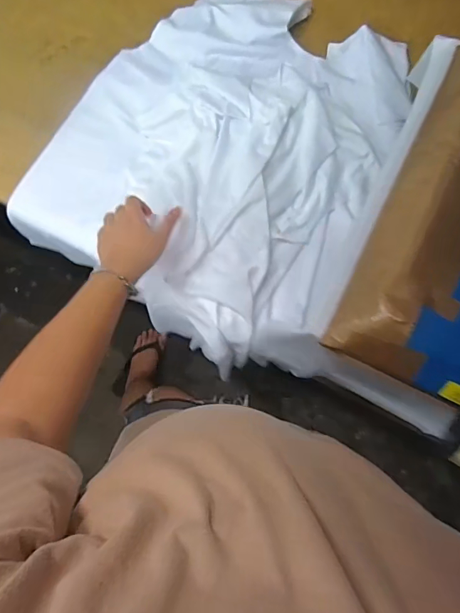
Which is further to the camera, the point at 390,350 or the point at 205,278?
the point at 205,278

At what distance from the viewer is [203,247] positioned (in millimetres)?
612

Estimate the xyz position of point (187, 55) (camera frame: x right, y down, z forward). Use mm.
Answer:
(-72, -419, 688)

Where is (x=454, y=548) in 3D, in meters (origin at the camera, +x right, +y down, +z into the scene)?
(0.143, 0.155, 0.282)

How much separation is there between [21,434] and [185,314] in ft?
1.09

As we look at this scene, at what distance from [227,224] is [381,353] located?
0.934ft

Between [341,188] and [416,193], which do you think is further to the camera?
[341,188]

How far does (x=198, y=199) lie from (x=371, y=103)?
0.31 m

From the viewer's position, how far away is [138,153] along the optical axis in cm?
67.4

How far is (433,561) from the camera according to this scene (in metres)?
0.26

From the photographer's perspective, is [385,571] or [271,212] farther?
[271,212]

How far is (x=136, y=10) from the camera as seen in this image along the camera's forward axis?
0.73 m

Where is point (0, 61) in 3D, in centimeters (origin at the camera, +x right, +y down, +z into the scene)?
(-40.1, -42.8, 70.4)

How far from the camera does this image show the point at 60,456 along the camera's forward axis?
0.29m

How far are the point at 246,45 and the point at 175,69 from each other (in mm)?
122

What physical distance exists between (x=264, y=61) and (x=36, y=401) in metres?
0.62

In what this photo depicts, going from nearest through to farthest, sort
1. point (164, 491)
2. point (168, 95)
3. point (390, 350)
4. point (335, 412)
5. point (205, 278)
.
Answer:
point (164, 491), point (390, 350), point (205, 278), point (168, 95), point (335, 412)

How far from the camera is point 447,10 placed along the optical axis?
70.7cm

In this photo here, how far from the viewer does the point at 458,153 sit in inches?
18.60

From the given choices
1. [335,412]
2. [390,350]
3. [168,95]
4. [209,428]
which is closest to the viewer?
[209,428]

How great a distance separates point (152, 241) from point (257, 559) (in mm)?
389

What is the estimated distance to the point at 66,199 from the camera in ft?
2.22

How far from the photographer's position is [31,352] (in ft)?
1.29
